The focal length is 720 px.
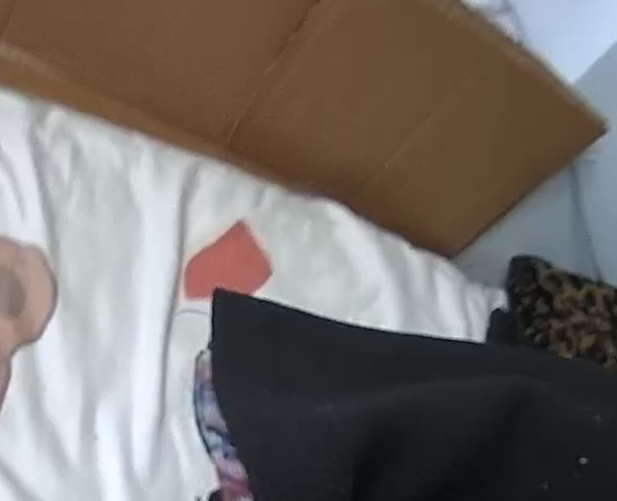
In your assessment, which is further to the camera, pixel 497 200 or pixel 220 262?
pixel 497 200

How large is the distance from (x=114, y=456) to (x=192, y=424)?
0.174ft

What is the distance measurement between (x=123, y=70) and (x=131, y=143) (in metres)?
0.07

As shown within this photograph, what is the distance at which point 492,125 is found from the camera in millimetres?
518

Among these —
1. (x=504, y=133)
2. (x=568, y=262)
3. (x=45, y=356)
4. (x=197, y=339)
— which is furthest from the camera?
(x=568, y=262)

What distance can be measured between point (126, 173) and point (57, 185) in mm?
56

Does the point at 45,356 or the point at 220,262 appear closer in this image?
the point at 45,356

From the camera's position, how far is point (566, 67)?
0.54m

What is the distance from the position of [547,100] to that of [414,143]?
11.3cm

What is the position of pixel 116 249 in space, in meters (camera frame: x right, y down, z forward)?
(-0.123, -0.002, 0.442)

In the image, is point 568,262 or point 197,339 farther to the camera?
point 568,262

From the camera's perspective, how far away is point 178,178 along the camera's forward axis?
1.661ft

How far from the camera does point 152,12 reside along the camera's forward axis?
505 millimetres

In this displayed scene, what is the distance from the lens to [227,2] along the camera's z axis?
494 millimetres

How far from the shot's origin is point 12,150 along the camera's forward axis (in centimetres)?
44.1

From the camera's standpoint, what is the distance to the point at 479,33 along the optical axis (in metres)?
0.46

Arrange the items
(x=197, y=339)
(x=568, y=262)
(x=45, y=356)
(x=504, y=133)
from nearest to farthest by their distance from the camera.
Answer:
(x=45, y=356) < (x=197, y=339) < (x=504, y=133) < (x=568, y=262)

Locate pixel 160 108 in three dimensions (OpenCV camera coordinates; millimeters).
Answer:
(-119, -118, 561)

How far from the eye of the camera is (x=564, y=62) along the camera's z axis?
1.777 ft

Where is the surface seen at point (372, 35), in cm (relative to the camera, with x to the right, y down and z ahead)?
(4.5, -15.3, 48.3)

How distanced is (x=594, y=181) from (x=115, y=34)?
41.8 centimetres

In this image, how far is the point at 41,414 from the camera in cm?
34.7

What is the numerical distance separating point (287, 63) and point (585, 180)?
27.7cm
